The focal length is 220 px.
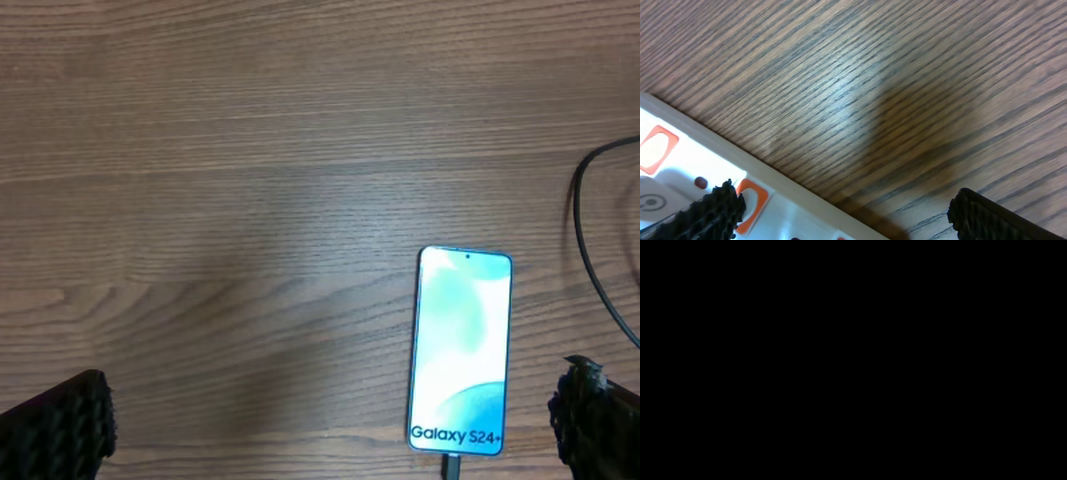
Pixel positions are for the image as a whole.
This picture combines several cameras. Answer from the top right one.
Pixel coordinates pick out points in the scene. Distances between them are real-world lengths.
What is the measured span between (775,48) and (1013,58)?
0.122 meters

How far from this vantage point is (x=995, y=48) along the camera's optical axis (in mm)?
105

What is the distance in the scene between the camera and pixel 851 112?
0.116 meters

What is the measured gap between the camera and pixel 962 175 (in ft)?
0.363

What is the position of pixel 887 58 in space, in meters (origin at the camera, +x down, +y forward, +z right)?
(-0.031, 0.112, 0.019)

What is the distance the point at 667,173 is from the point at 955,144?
142mm

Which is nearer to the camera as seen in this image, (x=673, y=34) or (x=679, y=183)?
(x=679, y=183)

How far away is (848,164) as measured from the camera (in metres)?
0.118

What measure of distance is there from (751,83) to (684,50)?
0.046 m

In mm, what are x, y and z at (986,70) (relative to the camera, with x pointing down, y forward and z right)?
(-24, 106, 66)

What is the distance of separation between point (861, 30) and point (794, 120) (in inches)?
2.37

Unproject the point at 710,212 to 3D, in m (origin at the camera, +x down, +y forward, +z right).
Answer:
(0.032, 0.072, -0.048)

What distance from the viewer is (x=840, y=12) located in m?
0.113

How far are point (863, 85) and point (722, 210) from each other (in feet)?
0.270

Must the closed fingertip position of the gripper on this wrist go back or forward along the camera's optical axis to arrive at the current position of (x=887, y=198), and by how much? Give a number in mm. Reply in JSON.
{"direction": "forward", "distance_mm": 21}

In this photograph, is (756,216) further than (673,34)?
No

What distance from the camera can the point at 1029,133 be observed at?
4.16 inches

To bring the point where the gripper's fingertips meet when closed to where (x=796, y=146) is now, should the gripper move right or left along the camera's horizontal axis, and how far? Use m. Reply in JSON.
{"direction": "left", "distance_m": 0.031}

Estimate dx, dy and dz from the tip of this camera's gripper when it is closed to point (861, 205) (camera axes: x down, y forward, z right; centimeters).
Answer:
(1.2, 2.4, 0.5)

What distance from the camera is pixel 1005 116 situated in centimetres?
10.6

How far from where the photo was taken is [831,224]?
0.102 metres

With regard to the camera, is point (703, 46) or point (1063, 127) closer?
point (1063, 127)

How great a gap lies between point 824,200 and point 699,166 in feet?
0.210

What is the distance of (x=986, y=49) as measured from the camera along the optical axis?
0.105 m

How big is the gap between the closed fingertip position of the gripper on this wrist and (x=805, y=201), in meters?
0.027
